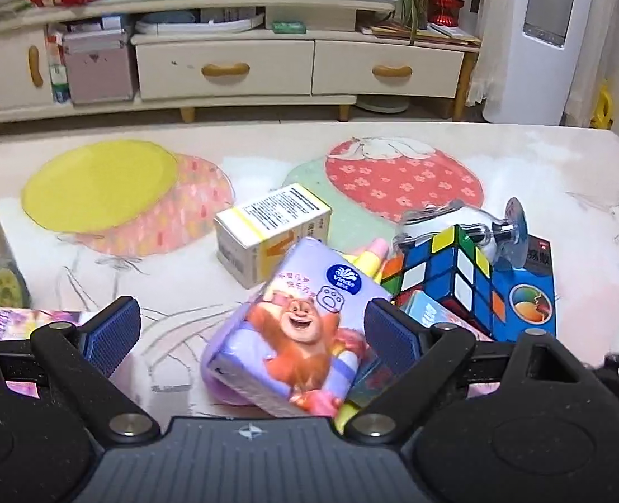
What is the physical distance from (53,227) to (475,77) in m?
1.322

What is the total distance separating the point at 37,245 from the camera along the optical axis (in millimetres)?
252

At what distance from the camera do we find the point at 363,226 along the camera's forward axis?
0.284 metres

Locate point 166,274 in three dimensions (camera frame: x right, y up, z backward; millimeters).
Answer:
(-90, -16, -251)

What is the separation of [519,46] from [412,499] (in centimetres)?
138.9

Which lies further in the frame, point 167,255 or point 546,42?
point 546,42

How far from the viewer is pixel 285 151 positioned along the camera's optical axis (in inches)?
14.26

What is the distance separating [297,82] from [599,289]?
107.3 centimetres

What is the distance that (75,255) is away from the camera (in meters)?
0.252

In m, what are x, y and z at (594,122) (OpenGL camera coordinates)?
(1.122, 0.445, -1.262)

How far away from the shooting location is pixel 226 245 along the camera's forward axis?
247 mm

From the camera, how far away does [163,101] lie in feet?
3.643

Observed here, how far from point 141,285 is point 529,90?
1366mm

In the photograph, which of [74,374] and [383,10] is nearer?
[74,374]

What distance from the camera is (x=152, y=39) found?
975 mm

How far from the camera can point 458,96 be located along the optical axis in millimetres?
1267

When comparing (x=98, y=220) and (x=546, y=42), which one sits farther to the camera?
(x=546, y=42)
